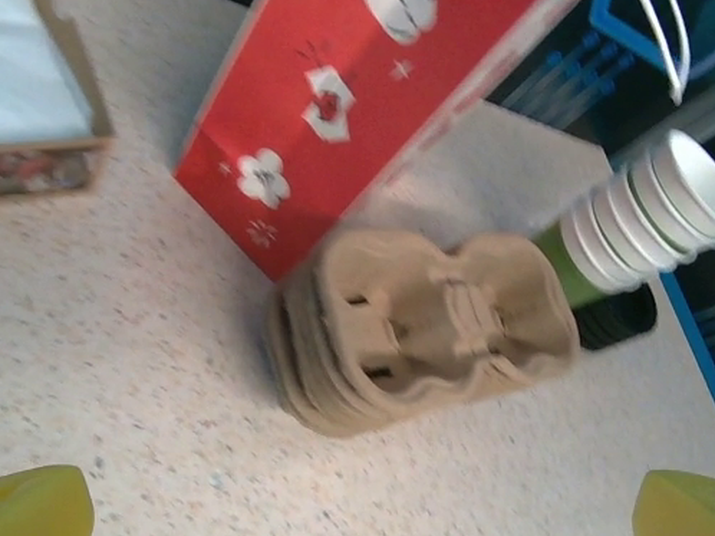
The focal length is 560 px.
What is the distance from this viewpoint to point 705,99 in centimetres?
77.6

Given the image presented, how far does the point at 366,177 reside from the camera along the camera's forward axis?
0.314m

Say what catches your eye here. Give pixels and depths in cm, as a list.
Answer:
- brown pulp cup carrier (418, 328): 34.4 cm

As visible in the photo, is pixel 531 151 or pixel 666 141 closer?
pixel 666 141

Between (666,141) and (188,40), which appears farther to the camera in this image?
(188,40)

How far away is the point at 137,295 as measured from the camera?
1.101ft

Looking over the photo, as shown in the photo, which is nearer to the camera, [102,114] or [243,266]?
[102,114]

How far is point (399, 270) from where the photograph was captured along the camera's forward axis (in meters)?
0.344

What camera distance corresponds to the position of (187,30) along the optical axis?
467mm

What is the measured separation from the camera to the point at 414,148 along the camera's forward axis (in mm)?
295

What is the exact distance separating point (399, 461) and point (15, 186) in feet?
0.964

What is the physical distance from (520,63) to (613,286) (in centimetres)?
32.5

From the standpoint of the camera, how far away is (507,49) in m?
0.247

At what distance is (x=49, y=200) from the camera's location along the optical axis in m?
0.332

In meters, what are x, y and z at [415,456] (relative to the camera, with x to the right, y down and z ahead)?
(0.042, 0.134, 0.394)

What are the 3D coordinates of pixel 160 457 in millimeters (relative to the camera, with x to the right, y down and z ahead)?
(-108, 103, 299)

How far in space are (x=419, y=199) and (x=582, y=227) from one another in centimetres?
15.2

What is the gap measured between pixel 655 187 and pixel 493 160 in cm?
25.7
